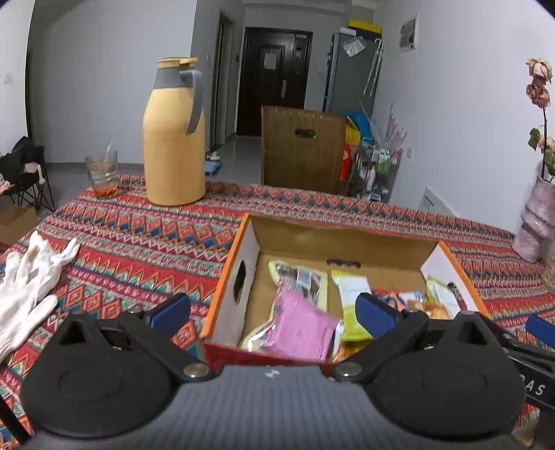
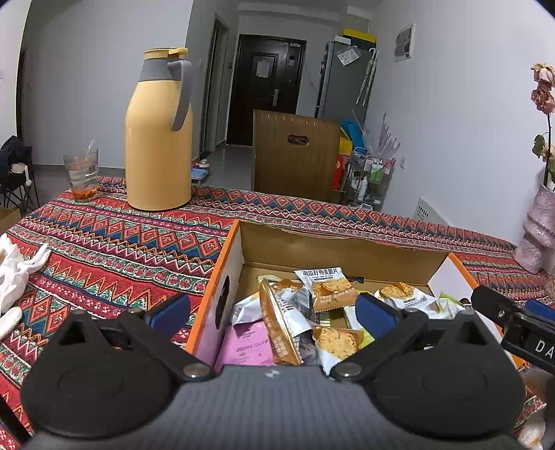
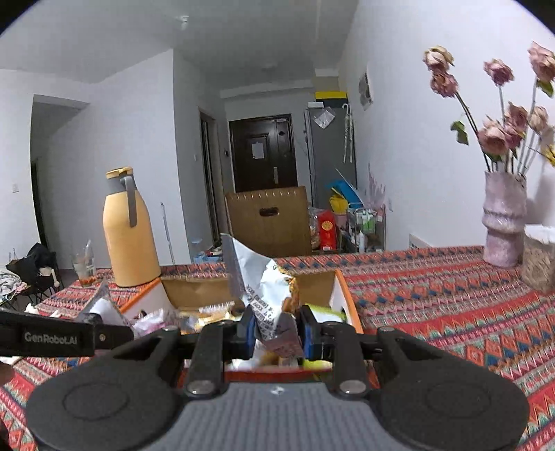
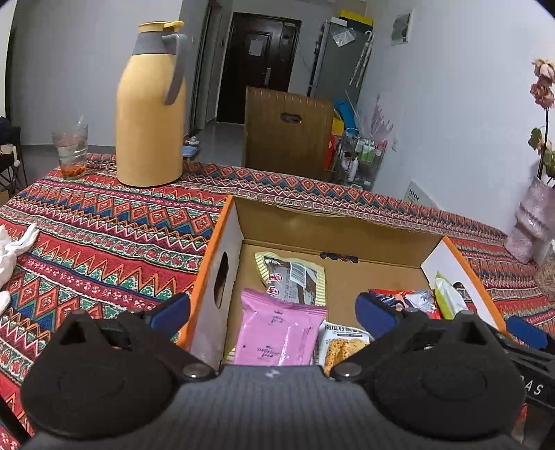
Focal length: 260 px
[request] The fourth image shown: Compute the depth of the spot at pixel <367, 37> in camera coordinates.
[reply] 2.1 m.
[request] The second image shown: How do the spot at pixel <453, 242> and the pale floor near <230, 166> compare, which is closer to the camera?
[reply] The spot at pixel <453, 242>.
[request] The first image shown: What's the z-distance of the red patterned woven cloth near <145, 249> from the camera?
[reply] 0.4 m.
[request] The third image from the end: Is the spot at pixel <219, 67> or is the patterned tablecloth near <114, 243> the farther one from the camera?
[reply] The spot at pixel <219, 67>.
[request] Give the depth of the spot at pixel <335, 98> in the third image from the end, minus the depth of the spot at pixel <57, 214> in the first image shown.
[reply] 2.1 m.
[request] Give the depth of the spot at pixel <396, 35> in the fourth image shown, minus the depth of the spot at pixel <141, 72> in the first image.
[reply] -0.5 m.
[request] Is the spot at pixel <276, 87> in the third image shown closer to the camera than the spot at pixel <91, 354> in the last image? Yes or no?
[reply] No.
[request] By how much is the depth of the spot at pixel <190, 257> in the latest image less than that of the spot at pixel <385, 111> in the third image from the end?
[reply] 1.8 m.
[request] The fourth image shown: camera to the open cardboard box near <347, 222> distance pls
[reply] 0.3 m.
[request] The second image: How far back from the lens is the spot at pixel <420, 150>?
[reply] 1.4 m.
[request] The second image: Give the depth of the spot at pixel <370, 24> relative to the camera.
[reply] 2.4 m.
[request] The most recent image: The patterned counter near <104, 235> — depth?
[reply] 0.3 m.
